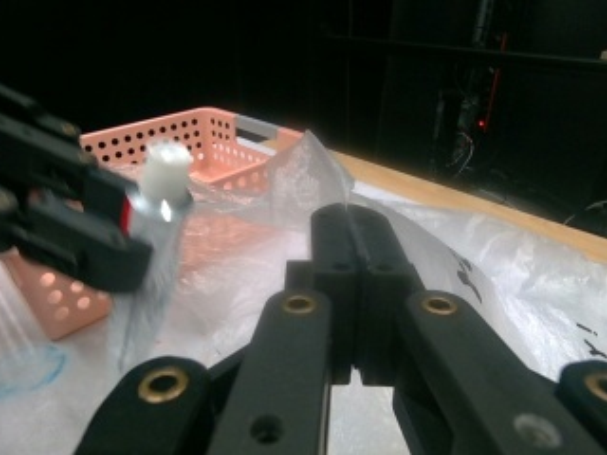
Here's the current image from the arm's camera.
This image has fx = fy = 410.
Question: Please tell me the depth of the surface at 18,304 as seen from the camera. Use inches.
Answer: Roughly 13.3 inches

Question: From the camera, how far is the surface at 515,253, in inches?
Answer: Roughly 13.1 inches

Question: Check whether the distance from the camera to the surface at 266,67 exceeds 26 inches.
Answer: Yes

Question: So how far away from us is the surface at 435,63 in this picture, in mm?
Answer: Roughly 1553 millimetres

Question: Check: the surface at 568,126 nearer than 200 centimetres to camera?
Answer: Yes

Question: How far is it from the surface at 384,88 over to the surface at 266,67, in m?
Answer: Roughly 0.435 metres

